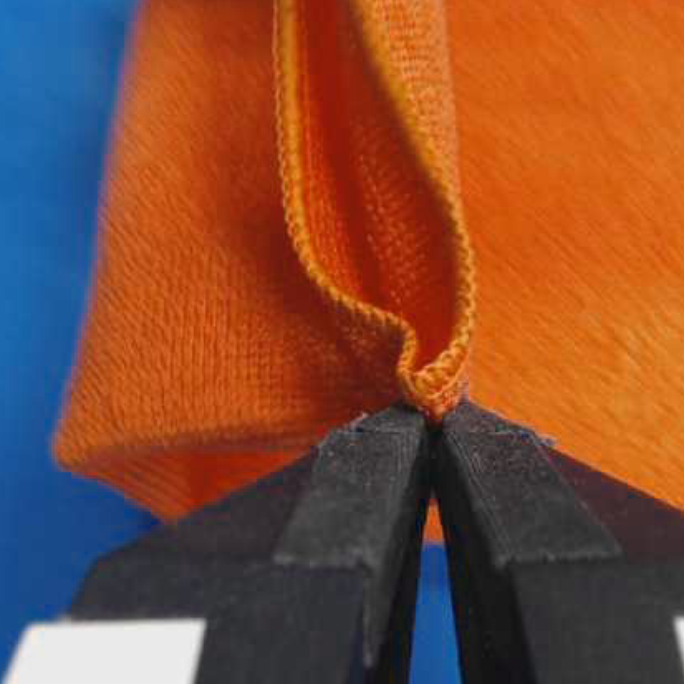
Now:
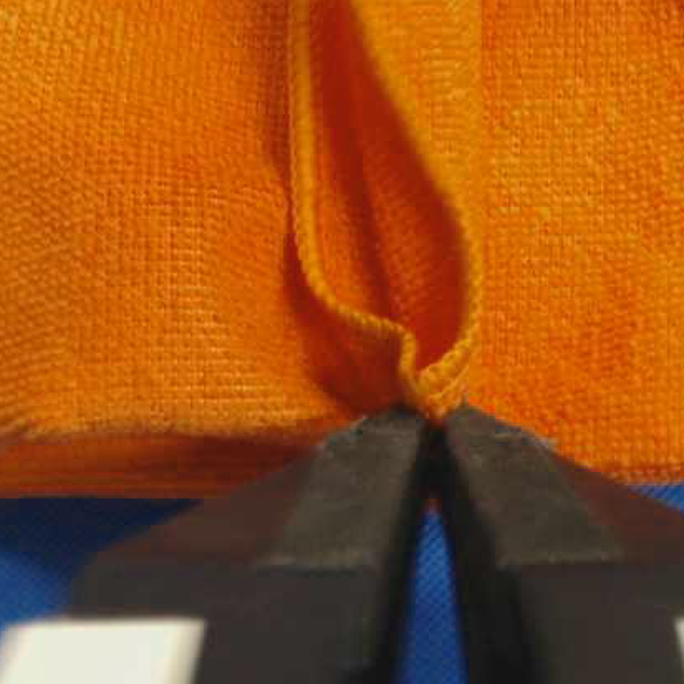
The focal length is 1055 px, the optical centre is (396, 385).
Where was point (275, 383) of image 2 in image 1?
hidden
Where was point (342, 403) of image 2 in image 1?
hidden
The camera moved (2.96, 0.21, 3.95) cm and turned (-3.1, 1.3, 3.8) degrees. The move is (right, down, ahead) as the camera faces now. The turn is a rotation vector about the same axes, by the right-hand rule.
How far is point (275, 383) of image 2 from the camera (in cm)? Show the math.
Same point in image 1: hidden, so can't triangulate
Depth ≈ 16.3 cm
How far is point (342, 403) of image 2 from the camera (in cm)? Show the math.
Same point in image 1: hidden, so can't triangulate
Depth ≈ 16.4 cm
